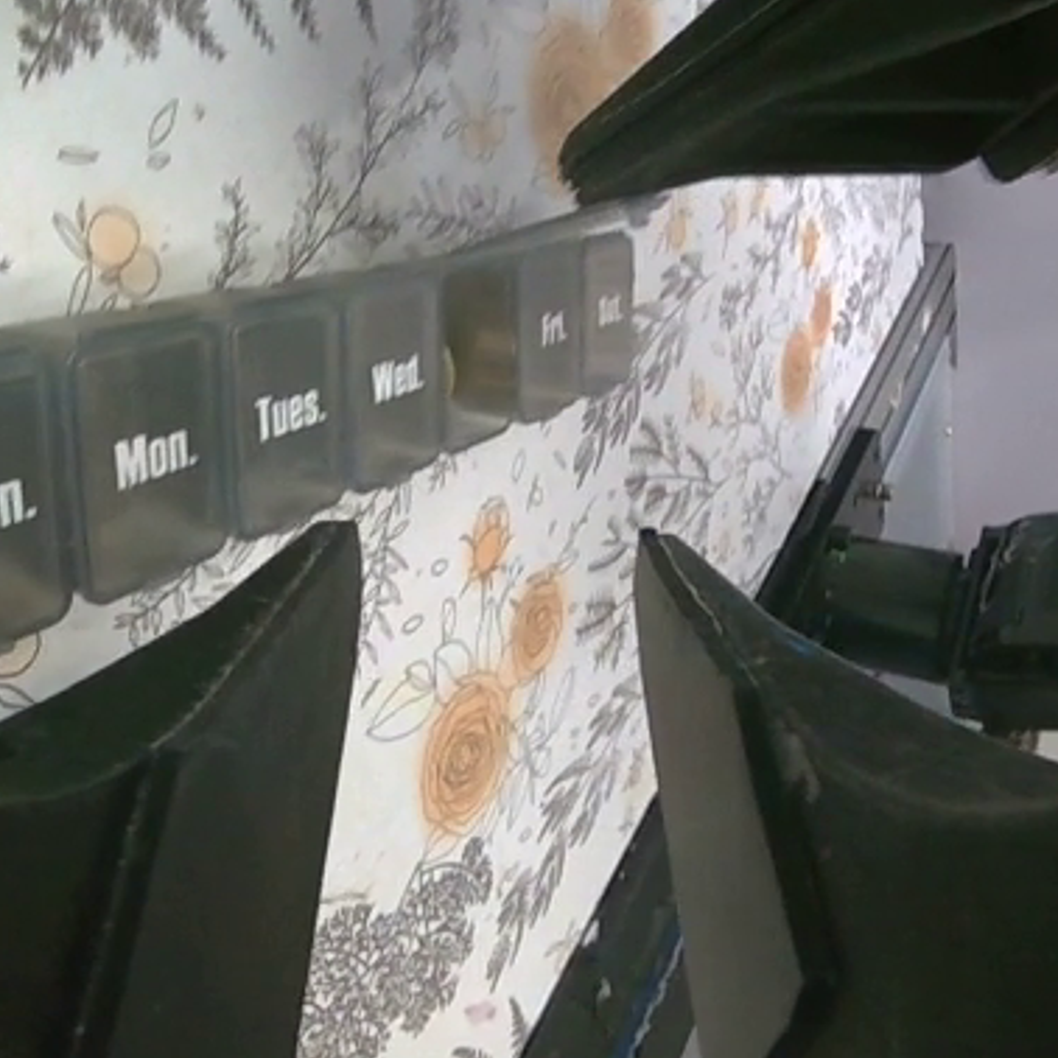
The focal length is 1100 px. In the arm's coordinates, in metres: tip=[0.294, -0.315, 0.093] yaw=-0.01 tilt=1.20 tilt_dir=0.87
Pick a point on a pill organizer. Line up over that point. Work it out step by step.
Pill organizer: at (29, 468)
Where the gripper would land: (238, 521)
Gap right in the picture ~ -0.037 m
Gap up in the picture ~ 0.013 m
Picture right, in the arm's axes = (cos(yaw), sin(yaw)) = (cos(-0.01), sin(-0.01)) = (1.000, -0.010)
Picture up, in the arm's axes = (-sin(yaw), cos(yaw)) = (0.010, 1.000)
Move = gap right * picture right + gap up * picture up = -0.037 * (1.000, -0.010) + 0.013 * (0.010, 1.000) = (-0.037, 0.013) m
Goal = tip + move = (0.294, -0.315) + (-0.037, 0.013) = (0.257, -0.302) m
Length of the move = sqrt((-0.037)**2 + 0.013**2) = 0.039 m
Already lined up (within 0.02 m)? 0.039 >= 0.02, so no
